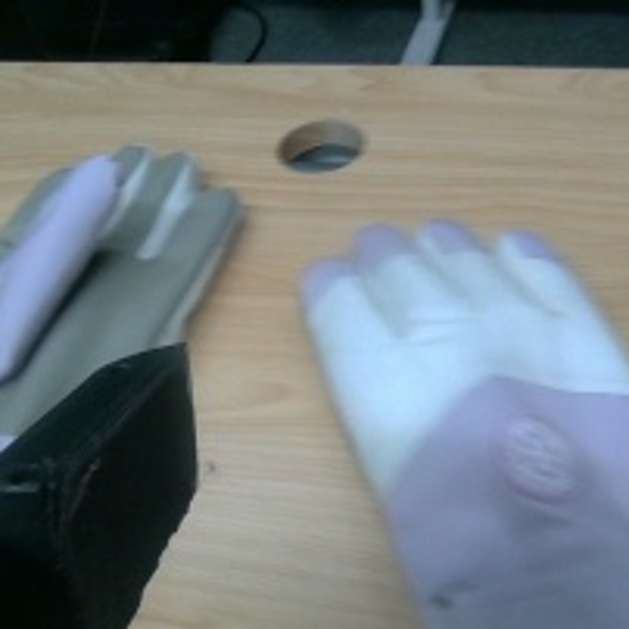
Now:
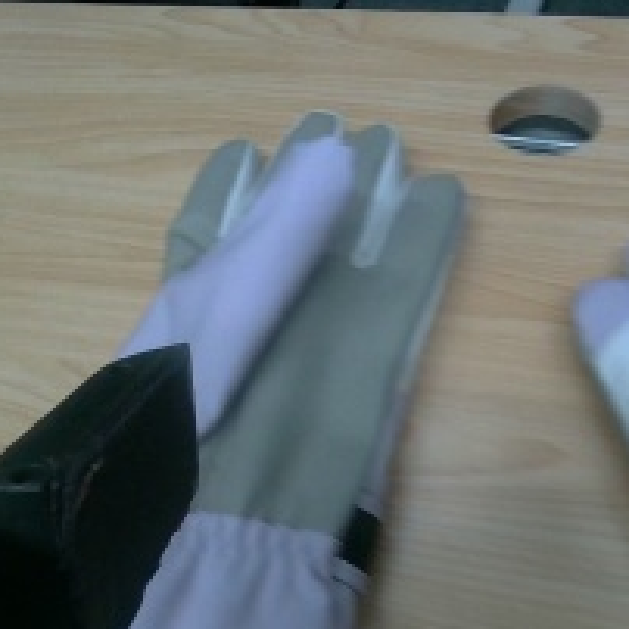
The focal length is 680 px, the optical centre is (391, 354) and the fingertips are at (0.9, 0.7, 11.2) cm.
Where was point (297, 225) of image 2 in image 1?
[68, 226]
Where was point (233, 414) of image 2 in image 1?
[21, 372]
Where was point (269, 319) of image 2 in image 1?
[48, 299]
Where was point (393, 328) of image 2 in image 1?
[160, 304]
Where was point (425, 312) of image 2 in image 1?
[190, 292]
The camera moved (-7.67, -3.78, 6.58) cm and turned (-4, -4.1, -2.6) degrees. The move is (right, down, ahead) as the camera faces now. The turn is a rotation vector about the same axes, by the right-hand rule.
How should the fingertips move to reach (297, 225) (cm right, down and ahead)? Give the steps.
In image 1: (68, 226)
Lens distortion: small
With the camera's turn undone = (68, 226) rotated by (4, 4.1, 2.6) degrees = (128, 167)
Parallax in x = 128 - 297 = -169 px
Pixels from centre = 128 - 391 = -263 px
Depth = (focal length * move right - pixels from centre * move ahead) / parallax = (680 * (-7.67) - (-263) * 6.58) / (-169) = (-5215.6 - (-1730.54)) / (-169) = -3485.06 / (-169) = 20.6 cm
Right of the camera = (x - centre x) * depth / focal length = (297 - 391) * 20.6 / 680 = -2.8 cm
Down from the camera = (y - centre y) * depth / focal length = (225 - 354) * 20.6 / 680 = -3.9 cm
Offset = (right, down, depth) - fingertips = (-2.8, -3.9, 20.6) - (0.9, 0.7, 11.2) = (-3.7, -4.6, 9.4) cm
Between the fingers? no
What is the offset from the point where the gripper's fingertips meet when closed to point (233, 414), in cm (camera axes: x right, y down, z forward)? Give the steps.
In image 1: (21, 372)
Lens distortion: small
With the camera's turn undone = (21, 372) rotated by (4, 4.1, 2.6) degrees = (82, 310)
Parallax in x = 82 - 233 = -151 px
Pixels from centre = 82 - 391 = -309 px
Depth = (focal length * move right - pixels from centre * move ahead) / parallax = (680 * (-7.67) - (-309) * 6.58) / (-151) = (-5215.6 - (-2033.22)) / (-151) = -3182.38 / (-151) = 21.1 cm
Right of the camera = (x - centre x) * depth / focal length = (233 - 391) * 21.1 / 680 = -4.9 cm
Down from the camera = (y - centre y) * depth / focal length = (414 - 354) * 21.1 / 680 = 1.9 cm
Offset = (right, down, depth) - fingertips = (-4.9, 1.9, 21.1) - (0.9, 0.7, 11.2) = (-5.8, 1.2, 9.9) cm
Between the fingers? no
